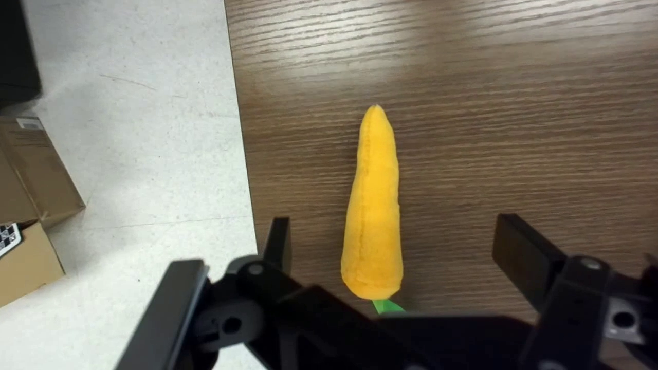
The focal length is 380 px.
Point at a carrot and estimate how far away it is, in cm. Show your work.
Pixel: (372, 216)
Endpoints: (347, 209), (399, 209)
Apparent size = 399 - 347 = 52 px
Real size ≈ 2.9 cm
Depth = focal length · real size / apparent size = 380 · 2.9 / 52 = 21.2 cm
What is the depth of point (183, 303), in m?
0.10
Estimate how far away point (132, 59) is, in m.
0.97
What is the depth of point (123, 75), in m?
0.98
